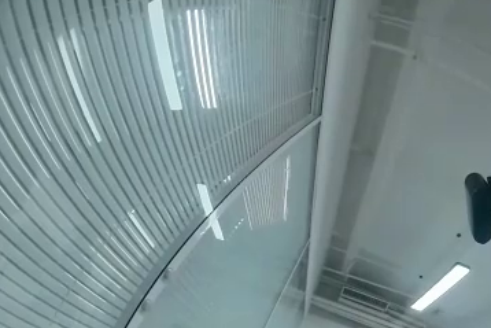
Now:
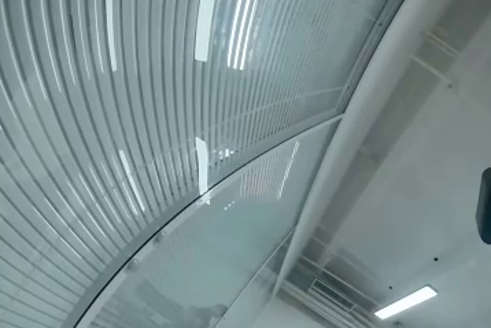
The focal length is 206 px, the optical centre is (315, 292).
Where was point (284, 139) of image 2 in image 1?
[268, 154]
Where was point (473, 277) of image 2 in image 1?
out of view
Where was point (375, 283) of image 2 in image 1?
[403, 276]
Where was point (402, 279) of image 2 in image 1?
[430, 264]
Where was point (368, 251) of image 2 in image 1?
[388, 246]
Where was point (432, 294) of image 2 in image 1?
[465, 272]
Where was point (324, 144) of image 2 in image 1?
[312, 152]
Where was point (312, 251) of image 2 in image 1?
[333, 261]
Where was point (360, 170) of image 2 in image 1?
[357, 169]
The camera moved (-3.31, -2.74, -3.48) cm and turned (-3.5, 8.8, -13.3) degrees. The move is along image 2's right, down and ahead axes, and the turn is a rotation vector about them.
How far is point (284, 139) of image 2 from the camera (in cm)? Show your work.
Same point in image 1: (268, 154)
Lens distortion: too large to triangulate
Depth by eye ≈ 71.3 cm
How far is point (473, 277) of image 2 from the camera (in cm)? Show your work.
Same point in image 1: out of view, so can't triangulate
Depth by eye ≈ 238.9 cm
